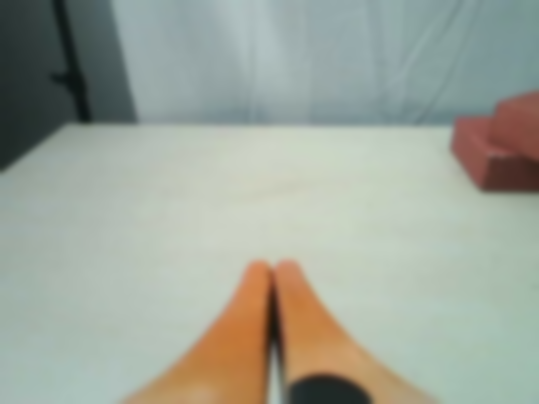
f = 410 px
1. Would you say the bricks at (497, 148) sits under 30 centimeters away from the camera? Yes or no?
no
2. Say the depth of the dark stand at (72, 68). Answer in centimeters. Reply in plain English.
The camera sees the dark stand at (72, 68) at a depth of 69.1 centimeters.
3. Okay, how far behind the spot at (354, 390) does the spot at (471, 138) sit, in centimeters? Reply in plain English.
Taking the spot at (354, 390) as the reference, the spot at (471, 138) is farther away by 45.1 centimeters.
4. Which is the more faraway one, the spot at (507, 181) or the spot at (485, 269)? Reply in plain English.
Comparing the spot at (485, 269) and the spot at (507, 181), the more distant object is the spot at (507, 181).
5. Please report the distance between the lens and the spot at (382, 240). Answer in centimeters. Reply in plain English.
The spot at (382, 240) is at a depth of 42.2 centimeters.
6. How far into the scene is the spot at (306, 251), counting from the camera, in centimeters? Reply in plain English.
The spot at (306, 251) is at a depth of 41.0 centimeters.
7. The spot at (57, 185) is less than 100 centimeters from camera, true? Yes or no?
yes
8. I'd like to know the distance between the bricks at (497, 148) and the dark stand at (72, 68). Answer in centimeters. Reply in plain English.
The bricks at (497, 148) and the dark stand at (72, 68) are 64.1 centimeters apart.
